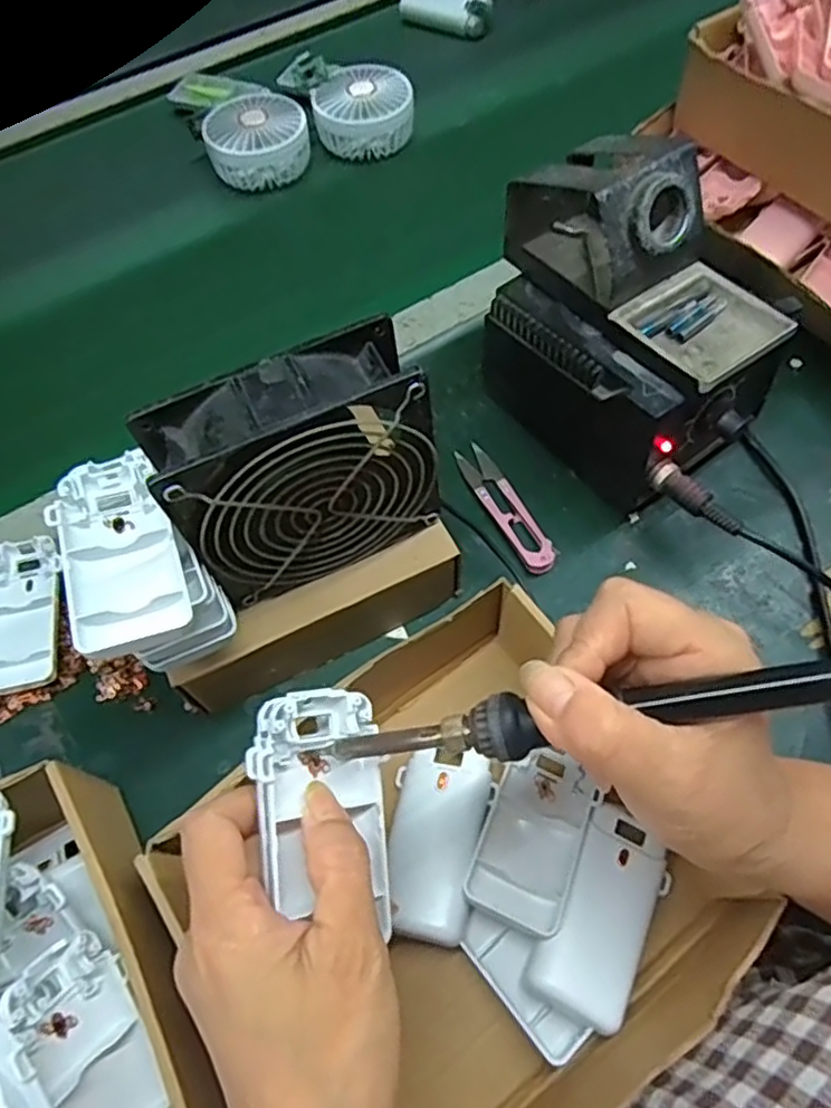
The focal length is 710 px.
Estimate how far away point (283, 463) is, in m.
0.31
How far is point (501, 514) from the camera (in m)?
0.44
